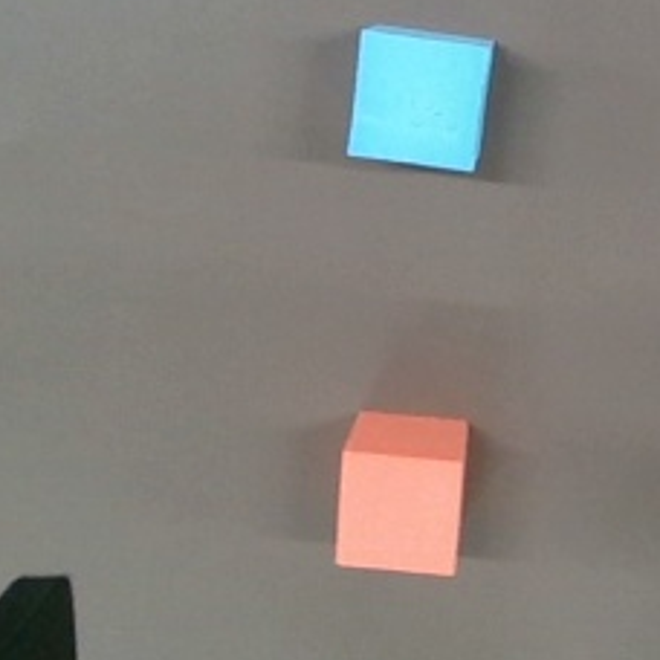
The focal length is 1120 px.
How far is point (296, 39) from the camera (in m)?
0.58
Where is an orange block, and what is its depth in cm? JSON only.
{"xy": [406, 458], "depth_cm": 56.1}
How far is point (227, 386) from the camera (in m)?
0.62
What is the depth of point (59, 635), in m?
0.14
